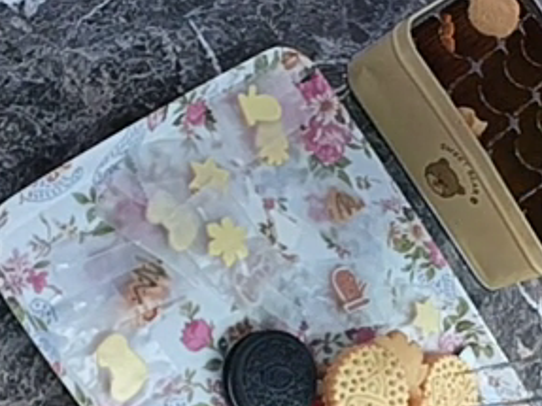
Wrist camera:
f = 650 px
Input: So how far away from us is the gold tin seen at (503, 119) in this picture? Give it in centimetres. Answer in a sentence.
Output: The gold tin seen at (503, 119) appears at a camera distance of 39.8 cm.
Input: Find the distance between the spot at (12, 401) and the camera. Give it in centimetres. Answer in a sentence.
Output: Relative to the camera, the spot at (12, 401) sits at a depth of 24.0 cm.
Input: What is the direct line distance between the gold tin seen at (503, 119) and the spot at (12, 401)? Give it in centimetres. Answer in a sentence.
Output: As the crow flies, the gold tin seen at (503, 119) to the spot at (12, 401) is 32.7 cm.
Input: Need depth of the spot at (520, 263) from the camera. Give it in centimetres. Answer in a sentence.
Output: The estimated depth of the spot at (520, 263) from the camera is 37.7 cm.
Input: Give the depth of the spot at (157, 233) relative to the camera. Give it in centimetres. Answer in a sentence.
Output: The distance from the camera to the spot at (157, 233) comes out to 28.7 cm.
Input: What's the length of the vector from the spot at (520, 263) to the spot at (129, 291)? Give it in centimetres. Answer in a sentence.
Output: distance from the spot at (520, 263) to the spot at (129, 291) is roughly 23.7 cm
